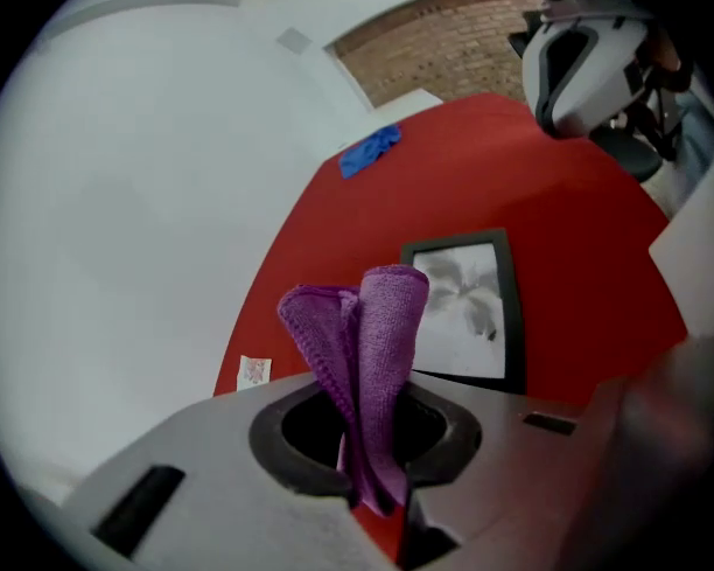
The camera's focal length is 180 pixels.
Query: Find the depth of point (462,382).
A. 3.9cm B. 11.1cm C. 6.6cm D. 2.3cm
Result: B. 11.1cm
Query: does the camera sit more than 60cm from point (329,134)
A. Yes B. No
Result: A. Yes
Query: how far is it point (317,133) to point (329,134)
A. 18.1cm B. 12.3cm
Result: B. 12.3cm
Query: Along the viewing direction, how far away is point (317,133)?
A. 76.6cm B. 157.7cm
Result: A. 76.6cm
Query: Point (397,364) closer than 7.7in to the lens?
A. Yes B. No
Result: A. Yes
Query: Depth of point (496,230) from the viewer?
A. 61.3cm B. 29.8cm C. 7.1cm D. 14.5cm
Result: D. 14.5cm
